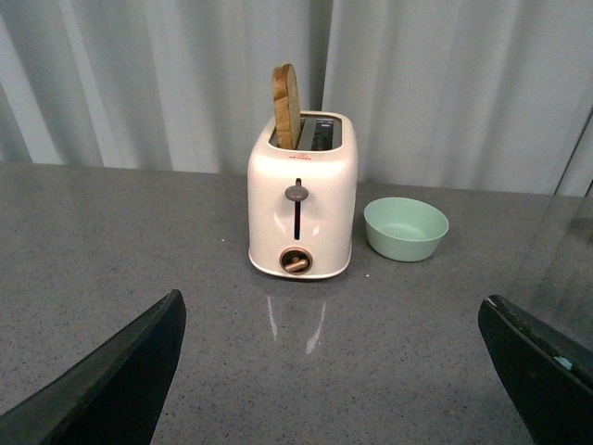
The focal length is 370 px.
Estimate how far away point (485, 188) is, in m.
0.73
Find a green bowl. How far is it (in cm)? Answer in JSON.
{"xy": [406, 229], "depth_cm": 58.4}
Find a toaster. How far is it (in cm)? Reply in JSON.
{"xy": [301, 189], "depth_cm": 38.1}
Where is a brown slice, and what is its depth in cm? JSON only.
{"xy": [287, 108], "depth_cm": 43.4}
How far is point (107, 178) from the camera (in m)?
0.75
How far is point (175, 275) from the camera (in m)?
0.48
